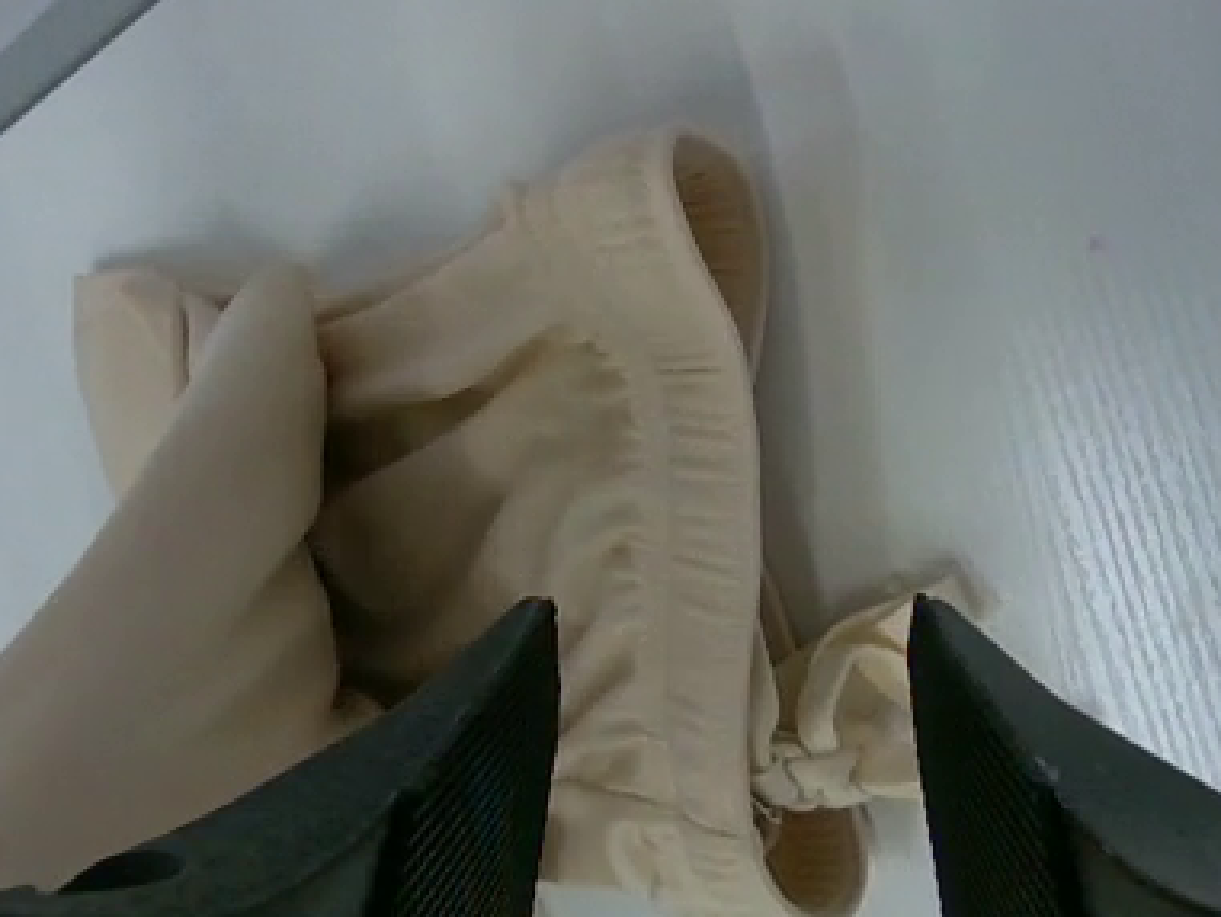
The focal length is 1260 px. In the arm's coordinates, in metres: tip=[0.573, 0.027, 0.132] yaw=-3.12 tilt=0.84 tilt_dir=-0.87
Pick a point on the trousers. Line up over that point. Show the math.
Trousers: at (575, 450)
Spot straight below the gripper: (1086, 431)
Gap right in the image ~ -0.110 m
Gap up in the image ~ -0.014 m
Image right, in the arm's axes = (cos(yaw), sin(yaw)) = (cos(-3.12), sin(-3.12)) = (-1.000, -0.022)
Image up, in the arm's axes = (-sin(yaw), cos(yaw)) = (0.022, -1.000)
Move = gap right * image right + gap up * image up = -0.110 * (-1.000, -0.022) + (-0.014) * (0.022, -1.000) = (0.110, 0.016) m
New position = tip + move = (0.573, 0.027) + (0.110, 0.016) = (0.683, 0.043) m
Length of the move = sqrt(0.110**2 + 0.016**2) = 0.111 m
Lined up before the move (within 0.02 m)? 0.111 >= 0.02, so no
